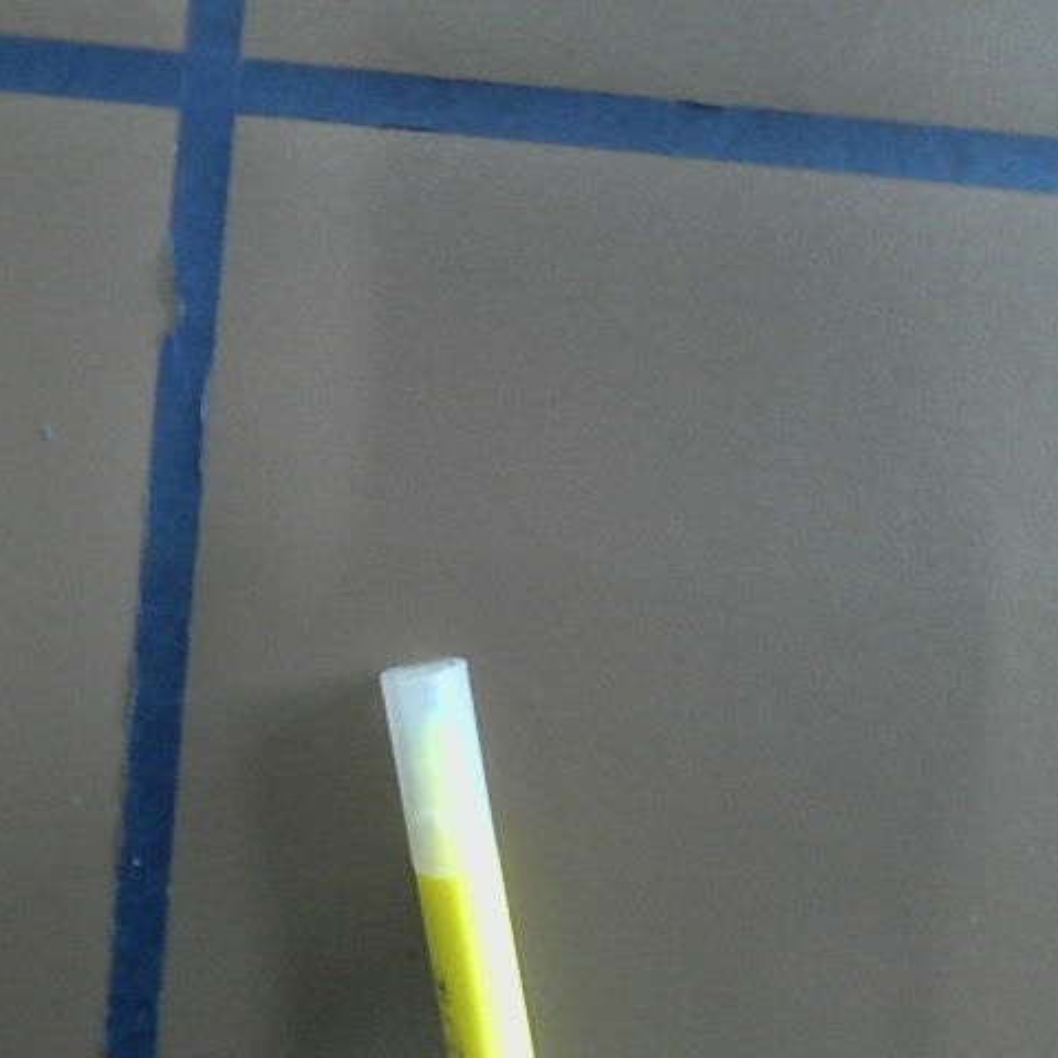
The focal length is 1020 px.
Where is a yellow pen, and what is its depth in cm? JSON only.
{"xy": [428, 704], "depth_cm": 17.9}
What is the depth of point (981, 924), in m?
0.193
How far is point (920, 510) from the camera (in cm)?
19.0
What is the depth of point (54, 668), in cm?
18.8
